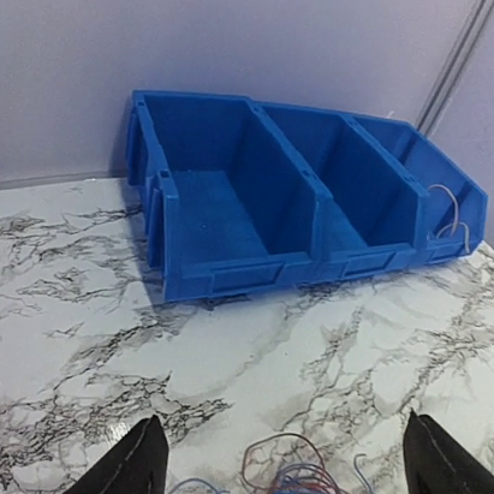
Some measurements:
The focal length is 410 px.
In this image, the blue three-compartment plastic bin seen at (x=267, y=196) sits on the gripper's left.
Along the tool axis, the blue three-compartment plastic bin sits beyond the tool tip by 36.9 cm.
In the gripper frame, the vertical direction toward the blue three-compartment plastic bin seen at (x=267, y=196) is down.
